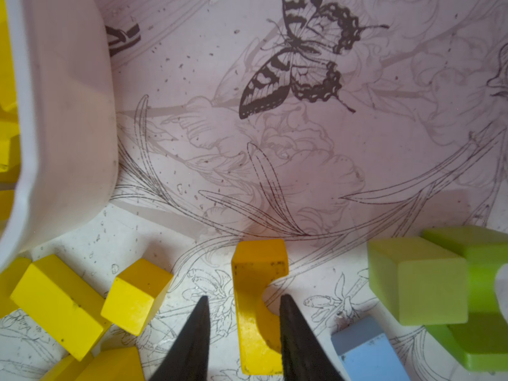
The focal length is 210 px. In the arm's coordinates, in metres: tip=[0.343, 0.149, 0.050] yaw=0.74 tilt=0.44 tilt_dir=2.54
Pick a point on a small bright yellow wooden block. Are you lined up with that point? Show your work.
Small bright yellow wooden block: pixel (259, 262)
Spot straight below the gripper: (248, 294)
Gap right in the picture ~ 0.005 m
Gap up in the picture ~ 0.016 m
Picture right, in the arm's axes = (cos(yaw), sin(yaw)) = (cos(0.74), sin(0.74)) = (0.738, 0.674)
Picture up, in the arm's axes = (-sin(yaw), cos(yaw)) = (-0.674, 0.738)
Move = gap right * picture right + gap up * picture up = 0.005 * (0.738, 0.674) + 0.016 * (-0.674, 0.738) = (-0.007, 0.015) m
Goal = tip + move = (0.343, 0.149) + (-0.007, 0.015) = (0.336, 0.164) m
Distance to move = sqrt((-0.007)**2 + 0.015**2) = 0.017 m
Lined up (within 0.02 m)? 0.017 < 0.02, so yes
